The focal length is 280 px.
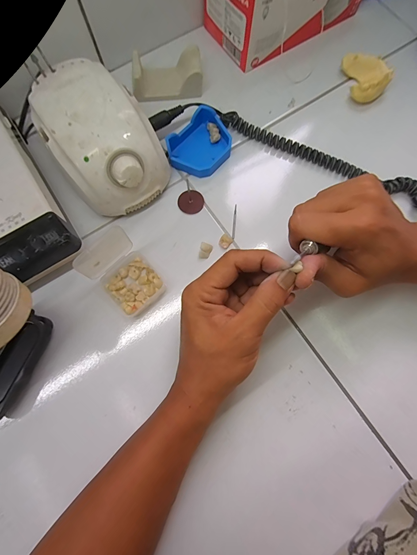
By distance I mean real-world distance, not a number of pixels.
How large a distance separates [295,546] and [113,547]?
0.172 m

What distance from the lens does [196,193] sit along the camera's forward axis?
33.3cm

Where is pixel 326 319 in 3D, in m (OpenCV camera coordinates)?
(0.127, 0.046, 0.297)

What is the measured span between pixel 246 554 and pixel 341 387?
17.9 cm

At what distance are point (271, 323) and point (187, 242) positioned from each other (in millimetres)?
130

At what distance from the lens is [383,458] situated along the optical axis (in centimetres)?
26.9

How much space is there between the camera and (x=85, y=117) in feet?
0.861

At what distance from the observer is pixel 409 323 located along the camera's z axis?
29.6 cm

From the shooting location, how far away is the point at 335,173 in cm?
33.9

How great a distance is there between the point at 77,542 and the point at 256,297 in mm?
218

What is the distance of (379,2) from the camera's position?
1.342 ft

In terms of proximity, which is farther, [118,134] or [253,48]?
[253,48]

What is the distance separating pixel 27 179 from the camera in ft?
0.859

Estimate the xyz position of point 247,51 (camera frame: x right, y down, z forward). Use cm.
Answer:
(5.0, -28.7, 35.1)

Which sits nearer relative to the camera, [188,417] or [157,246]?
[188,417]

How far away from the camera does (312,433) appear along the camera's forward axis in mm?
277

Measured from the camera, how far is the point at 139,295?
0.297m

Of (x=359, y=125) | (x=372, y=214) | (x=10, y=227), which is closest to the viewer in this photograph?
(x=372, y=214)

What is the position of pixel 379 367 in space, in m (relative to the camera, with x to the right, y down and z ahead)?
(0.178, 0.094, 0.288)

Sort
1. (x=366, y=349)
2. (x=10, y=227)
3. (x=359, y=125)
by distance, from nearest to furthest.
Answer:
(x=10, y=227), (x=366, y=349), (x=359, y=125)

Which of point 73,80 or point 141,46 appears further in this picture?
point 141,46

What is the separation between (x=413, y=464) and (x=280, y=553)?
0.499 ft

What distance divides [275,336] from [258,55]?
0.364 meters
